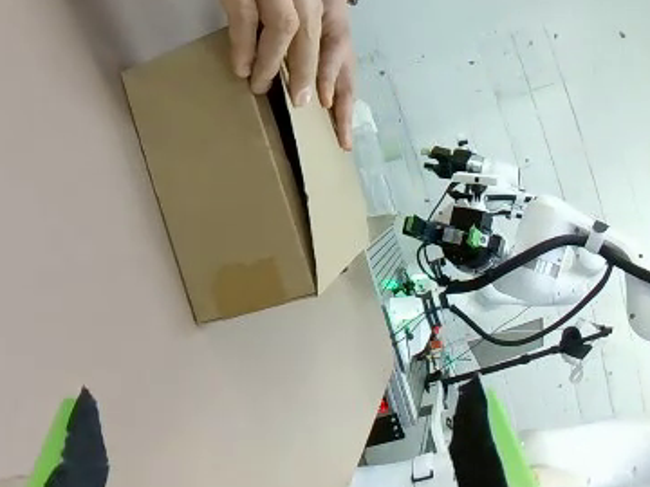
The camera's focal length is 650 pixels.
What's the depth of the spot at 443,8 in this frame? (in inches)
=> It's 129.7 in away.
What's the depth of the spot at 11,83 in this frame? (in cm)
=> The camera is 29.6 cm from the spot at 11,83.
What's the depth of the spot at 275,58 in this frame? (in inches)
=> That's 14.7 in.
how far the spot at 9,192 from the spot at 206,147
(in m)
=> Roughly 0.146 m.
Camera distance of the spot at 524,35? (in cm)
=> About 323.3 cm.
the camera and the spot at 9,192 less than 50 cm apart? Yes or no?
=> Yes.
